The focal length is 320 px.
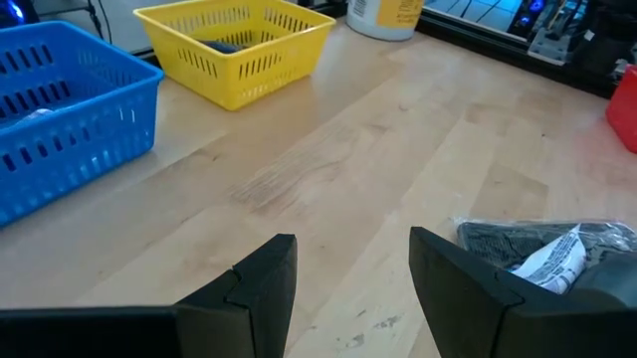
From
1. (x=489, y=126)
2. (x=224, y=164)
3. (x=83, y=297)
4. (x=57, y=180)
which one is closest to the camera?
(x=83, y=297)

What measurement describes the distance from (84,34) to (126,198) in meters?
0.117

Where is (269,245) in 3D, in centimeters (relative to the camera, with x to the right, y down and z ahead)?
(-1.5, 1.7, 9.1)

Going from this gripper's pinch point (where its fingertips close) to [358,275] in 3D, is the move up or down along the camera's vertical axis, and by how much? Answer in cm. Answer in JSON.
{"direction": "down", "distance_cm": 3.3}

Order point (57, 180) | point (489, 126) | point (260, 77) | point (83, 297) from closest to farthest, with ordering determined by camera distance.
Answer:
1. point (83, 297)
2. point (57, 180)
3. point (260, 77)
4. point (489, 126)

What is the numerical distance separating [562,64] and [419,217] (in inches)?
16.12

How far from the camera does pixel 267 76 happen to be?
0.288 m

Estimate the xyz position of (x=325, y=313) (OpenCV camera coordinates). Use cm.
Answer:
(0.2, 6.6, 16.3)

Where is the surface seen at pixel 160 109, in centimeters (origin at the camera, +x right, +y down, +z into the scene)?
(-13.3, -6.1, 26.6)

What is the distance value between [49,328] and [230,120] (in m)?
0.250

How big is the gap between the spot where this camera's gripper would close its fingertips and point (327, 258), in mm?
82

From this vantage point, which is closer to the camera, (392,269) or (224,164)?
(392,269)

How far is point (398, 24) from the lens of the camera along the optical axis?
46.6 centimetres

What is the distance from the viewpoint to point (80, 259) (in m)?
0.163

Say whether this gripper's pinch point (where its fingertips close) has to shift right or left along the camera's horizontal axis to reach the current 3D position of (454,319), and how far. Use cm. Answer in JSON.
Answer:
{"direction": "right", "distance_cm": 2.2}

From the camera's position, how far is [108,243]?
17.2cm

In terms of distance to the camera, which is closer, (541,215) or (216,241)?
(216,241)

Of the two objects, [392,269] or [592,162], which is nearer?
[392,269]

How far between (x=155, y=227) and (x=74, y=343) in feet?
0.529

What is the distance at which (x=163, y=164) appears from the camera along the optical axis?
0.727ft

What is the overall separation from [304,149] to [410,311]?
14.3 centimetres

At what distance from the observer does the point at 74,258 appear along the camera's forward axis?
16.3 centimetres

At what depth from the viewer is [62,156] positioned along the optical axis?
0.576 feet

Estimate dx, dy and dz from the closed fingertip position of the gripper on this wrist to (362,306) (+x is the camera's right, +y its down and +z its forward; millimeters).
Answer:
(12, 46, 59)

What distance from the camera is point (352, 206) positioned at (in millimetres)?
221

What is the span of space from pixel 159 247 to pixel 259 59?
0.547 feet

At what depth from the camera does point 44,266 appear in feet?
0.516
